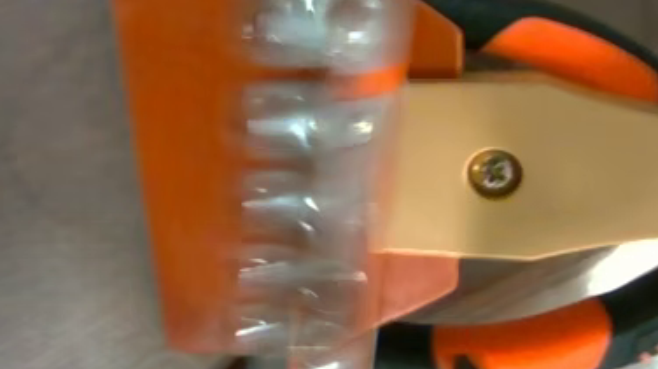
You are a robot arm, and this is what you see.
In this photo, does the spot at (x=123, y=201) lie less than 6 cm from the point the shot was taken from? True or false? False.
In this photo, does the spot at (x=258, y=348) lie less than 23 cm from the point the shot was taken from? True or false? True.
In this photo, does the spot at (x=342, y=259) lie less than 5 cm from the point the shot was taken from? True or false? False.
In this photo, does the spot at (x=119, y=16) lie less than 6 cm from the point the shot was taken from? True or false? False.
In this photo, does the spot at (x=401, y=364) lie less than 10 cm from the point the shot was taken from? True or false? False.
In this photo, does the spot at (x=485, y=282) lie less than 7 cm from the point the shot was taken from? True or false? False.
